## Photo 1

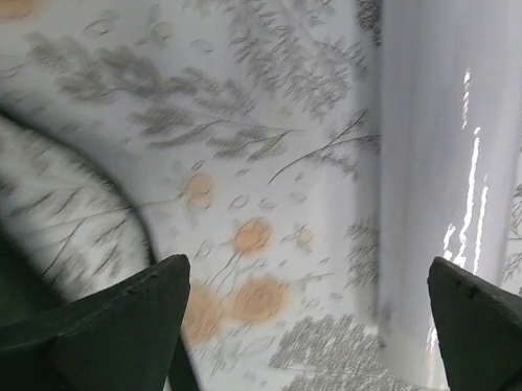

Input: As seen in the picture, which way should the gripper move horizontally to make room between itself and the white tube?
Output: left
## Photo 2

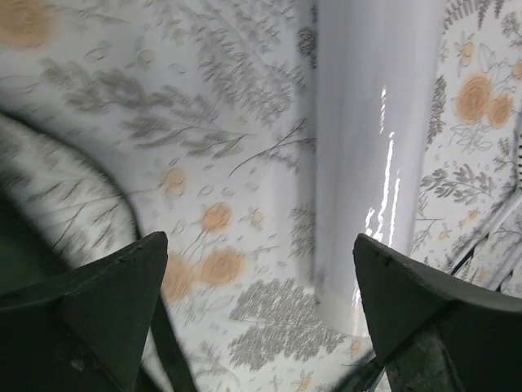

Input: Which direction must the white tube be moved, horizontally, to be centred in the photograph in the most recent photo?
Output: left
